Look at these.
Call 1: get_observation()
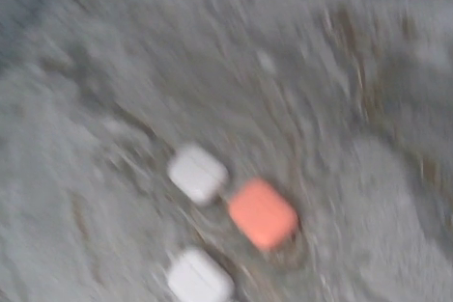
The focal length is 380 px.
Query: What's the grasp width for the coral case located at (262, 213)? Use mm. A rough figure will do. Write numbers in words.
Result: Sixty-one millimetres.
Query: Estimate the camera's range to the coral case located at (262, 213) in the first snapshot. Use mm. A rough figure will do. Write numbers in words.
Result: Three hundred thirteen millimetres.
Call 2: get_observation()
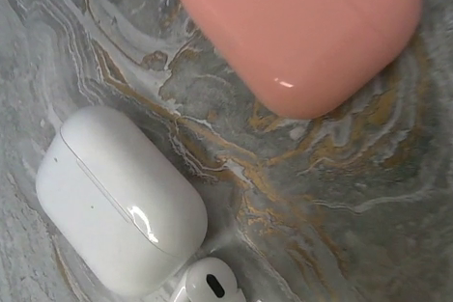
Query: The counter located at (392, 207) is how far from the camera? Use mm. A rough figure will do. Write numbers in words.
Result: One hundred millimetres.
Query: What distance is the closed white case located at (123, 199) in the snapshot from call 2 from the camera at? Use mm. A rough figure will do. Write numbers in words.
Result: One hundred nine millimetres.
